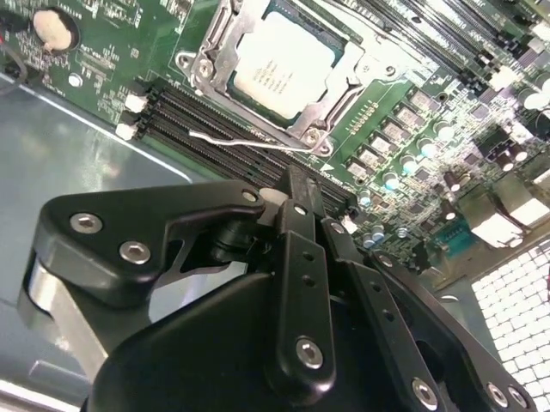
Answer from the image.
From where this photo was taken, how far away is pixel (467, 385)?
approx. 80 mm
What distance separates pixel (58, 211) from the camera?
approx. 70 mm
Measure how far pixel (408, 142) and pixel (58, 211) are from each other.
approx. 182 mm
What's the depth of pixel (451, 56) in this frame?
approx. 165 mm
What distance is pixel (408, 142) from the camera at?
approx. 198 mm
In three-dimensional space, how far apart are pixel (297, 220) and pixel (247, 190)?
approx. 20 mm
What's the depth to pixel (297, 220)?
approx. 113 mm
